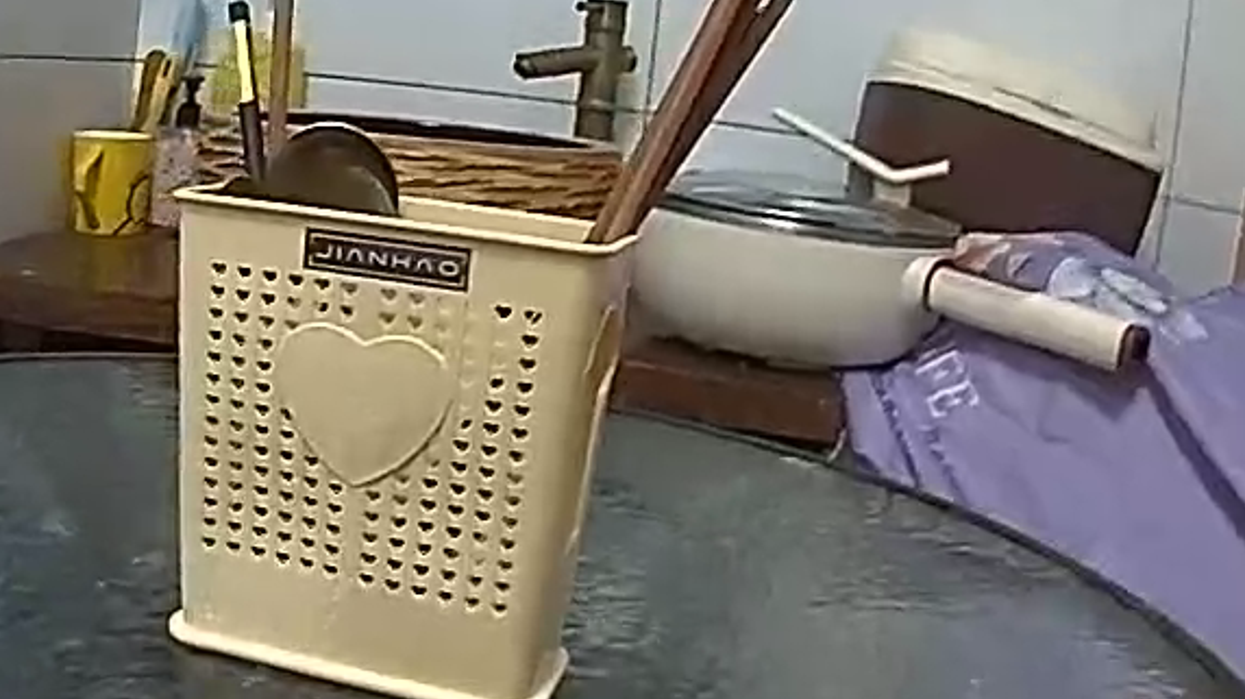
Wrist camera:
**For this image, determine the depth of the cream perforated utensil holder. Round it. Say it as you would aloud.**
sixteen inches

**10 inches of clearance, enough for the cream perforated utensil holder? Answer yes or no.**
yes

